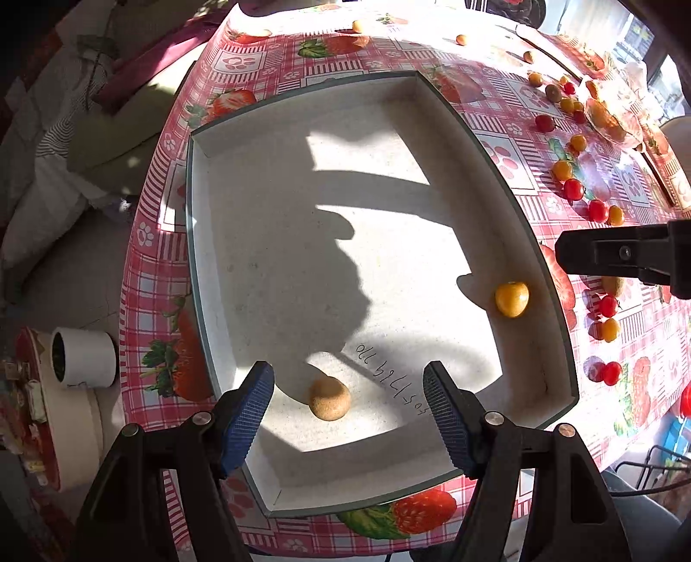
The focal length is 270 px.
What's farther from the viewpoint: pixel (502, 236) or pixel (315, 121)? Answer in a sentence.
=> The farther one is pixel (315, 121).
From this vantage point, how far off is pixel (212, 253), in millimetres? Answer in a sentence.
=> It's about 176 mm away.
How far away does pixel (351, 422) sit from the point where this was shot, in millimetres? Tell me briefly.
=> 154 mm or so.
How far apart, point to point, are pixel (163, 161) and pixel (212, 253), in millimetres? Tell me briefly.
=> Around 105 mm.
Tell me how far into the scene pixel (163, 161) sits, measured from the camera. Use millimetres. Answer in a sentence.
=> I'd estimate 168 mm.
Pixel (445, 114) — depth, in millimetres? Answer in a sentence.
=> It's about 175 mm away.
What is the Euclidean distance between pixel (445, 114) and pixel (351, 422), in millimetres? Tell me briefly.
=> Around 244 mm, point to point.
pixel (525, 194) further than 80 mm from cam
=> Yes
